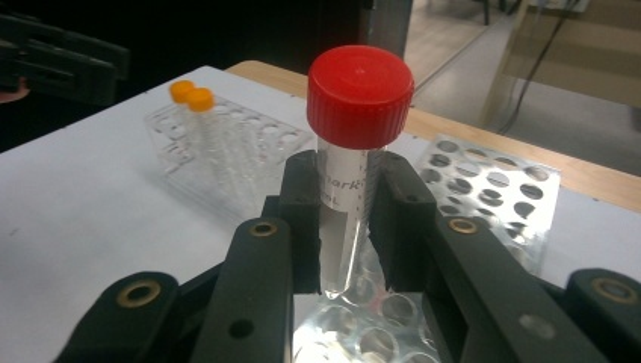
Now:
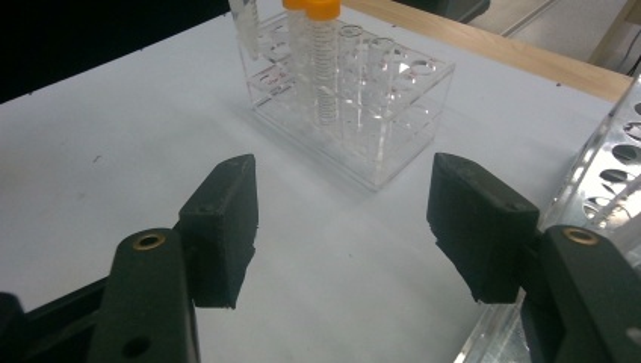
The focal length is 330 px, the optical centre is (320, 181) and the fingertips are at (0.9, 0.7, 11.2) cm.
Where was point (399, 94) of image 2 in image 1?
[269, 159]
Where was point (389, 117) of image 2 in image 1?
[259, 177]
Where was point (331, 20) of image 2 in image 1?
[209, 110]
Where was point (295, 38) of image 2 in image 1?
[187, 122]
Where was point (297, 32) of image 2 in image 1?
[186, 118]
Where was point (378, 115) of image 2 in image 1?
[250, 177]
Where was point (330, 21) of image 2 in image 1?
[207, 112]
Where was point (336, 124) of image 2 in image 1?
[228, 185]
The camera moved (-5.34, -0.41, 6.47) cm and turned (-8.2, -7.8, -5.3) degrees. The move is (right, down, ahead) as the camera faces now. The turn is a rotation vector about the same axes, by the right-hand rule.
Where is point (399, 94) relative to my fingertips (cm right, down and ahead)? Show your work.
Same point in image 1: (269, 159)
Lens distortion: small
Corrected for the turn = (269, 159) rotated by (8.2, 7.8, 5.3) degrees = (318, 109)
Shift in x = 318 - 399 = -81 px
Pixels from centre = 318 - 320 = -2 px
Depth = (focal length · move right - pixels from centre · move ahead) / shift = (330 · (-5.34) - (-2) · 6.47) / (-81) = (-1762.2 - (-12.94)) / (-81) = -1749.26 / (-81) = 21.6 cm
Right of the camera = (x - centre x) · depth / focal length = (399 - 320) · 21.6 / 330 = 5.2 cm
Down from the camera = (y - centre y) · depth / focal length = (94 - 181) · 21.6 / 330 = -5.7 cm
From the fingertips = (right, down, depth) - fingertips = (5.2, -5.7, 21.6) - (0.9, 0.7, 11.2) = (4.3, -6.4, 10.4) cm
If I closed now, would that point be between the fingertips? no
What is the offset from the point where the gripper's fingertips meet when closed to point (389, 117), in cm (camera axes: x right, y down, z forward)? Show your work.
Same point in image 1: (259, 177)
Lens distortion: small
Corrected for the turn = (259, 177) rotated by (8.2, 7.8, 5.3) degrees = (307, 126)
Shift in x = 307 - 389 = -82 px
Pixels from centre = 307 - 320 = -13 px
Depth = (focal length · move right - pixels from centre · move ahead) / shift = (330 · (-5.34) - (-13) · 6.47) / (-82) = (-1762.2 - (-84.11)) / (-82) = -1678.09 / (-82) = 20.5 cm
Right of the camera = (x - centre x) · depth / focal length = (389 - 320) · 20.5 / 330 = 4.3 cm
Down from the camera = (y - centre y) · depth / focal length = (117 - 181) · 20.5 / 330 = -4.0 cm
From the fingertips = (right, down, depth) - fingertips = (4.3, -4.0, 20.5) - (0.9, 0.7, 11.2) = (3.4, -4.7, 9.3) cm
If I closed now, would that point be between the fingertips? no
